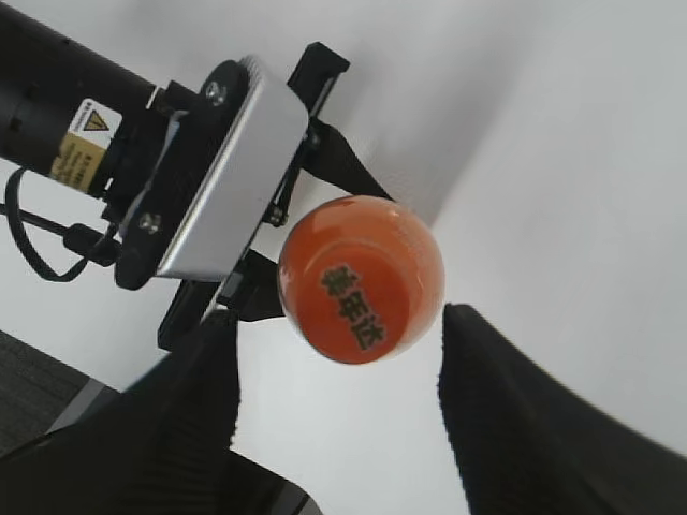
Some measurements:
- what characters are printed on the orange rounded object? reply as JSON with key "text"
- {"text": "美年达"}
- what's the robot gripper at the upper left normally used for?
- It's used to grasp and hold objects.
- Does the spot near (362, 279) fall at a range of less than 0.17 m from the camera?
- Yes.
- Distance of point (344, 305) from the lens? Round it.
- Roughly 0.12 m.
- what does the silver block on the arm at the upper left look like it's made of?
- metal, probably aluminum
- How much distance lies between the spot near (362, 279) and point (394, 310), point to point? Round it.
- Roughly 0.01 m.
